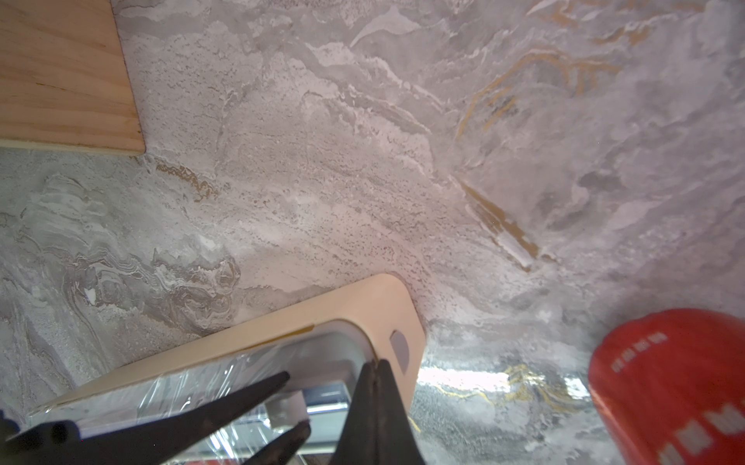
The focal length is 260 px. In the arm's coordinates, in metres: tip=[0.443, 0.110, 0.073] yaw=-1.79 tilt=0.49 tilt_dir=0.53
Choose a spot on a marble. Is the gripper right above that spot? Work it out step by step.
Marble: at (500, 150)
Where the gripper would land: (393, 340)
Gap right in the picture ~ 0.042 m
Gap up in the picture ~ 0.081 m
Picture right, in the arm's axes = (cos(yaw), sin(yaw)) = (cos(-1.79), sin(-1.79)) = (-0.217, -0.976)
Picture up, in the arm's axes = (-sin(yaw), cos(yaw)) = (0.976, -0.217)
Move = gap right * picture right + gap up * picture up = 0.042 * (-0.217, -0.976) + 0.081 * (0.976, -0.217) = (0.070, -0.059) m
Goal = tip + move = (0.443, 0.110) + (0.070, -0.059) = (0.513, 0.051) m
Length of the move = sqrt(0.070**2 + (-0.059)**2) = 0.092 m
Lined up (within 0.02 m)? 0.092 >= 0.02, so no
